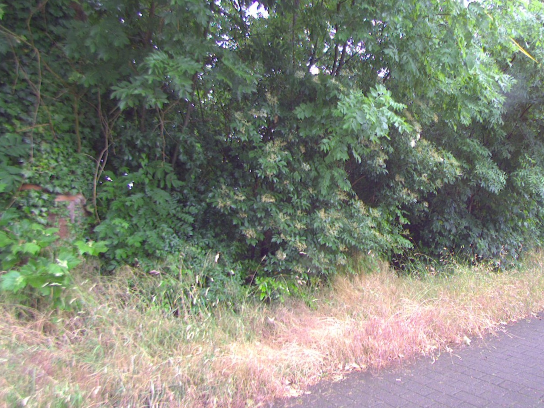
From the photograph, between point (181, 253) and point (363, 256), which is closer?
point (181, 253)

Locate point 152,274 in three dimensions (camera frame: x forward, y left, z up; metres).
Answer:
(4.46, 1.15, -0.66)

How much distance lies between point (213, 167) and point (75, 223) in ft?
4.64

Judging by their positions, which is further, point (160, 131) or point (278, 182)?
point (278, 182)

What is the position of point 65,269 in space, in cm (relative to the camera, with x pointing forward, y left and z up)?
(340, 148, -46)

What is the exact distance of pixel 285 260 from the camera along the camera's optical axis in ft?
16.2

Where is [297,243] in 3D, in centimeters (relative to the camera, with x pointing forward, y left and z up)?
(456, -27, -39)

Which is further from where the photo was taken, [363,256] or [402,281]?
[402,281]

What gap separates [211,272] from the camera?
4592mm

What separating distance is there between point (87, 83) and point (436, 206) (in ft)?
20.0

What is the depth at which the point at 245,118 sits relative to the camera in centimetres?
445

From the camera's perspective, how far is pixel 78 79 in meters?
3.93

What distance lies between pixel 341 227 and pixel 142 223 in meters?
2.05

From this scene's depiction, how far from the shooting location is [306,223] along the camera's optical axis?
4.97 meters

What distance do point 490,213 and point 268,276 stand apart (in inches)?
256

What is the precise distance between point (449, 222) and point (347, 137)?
4.42 metres

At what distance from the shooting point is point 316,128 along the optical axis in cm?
444

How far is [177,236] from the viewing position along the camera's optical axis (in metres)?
5.01

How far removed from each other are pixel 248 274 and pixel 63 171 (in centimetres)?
216

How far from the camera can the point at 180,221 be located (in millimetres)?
4675

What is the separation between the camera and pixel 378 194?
6.25m

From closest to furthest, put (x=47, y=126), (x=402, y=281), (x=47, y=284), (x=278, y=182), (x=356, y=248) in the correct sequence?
(x=47, y=284), (x=47, y=126), (x=278, y=182), (x=356, y=248), (x=402, y=281)

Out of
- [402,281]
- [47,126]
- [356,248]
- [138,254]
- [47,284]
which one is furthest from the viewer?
[402,281]
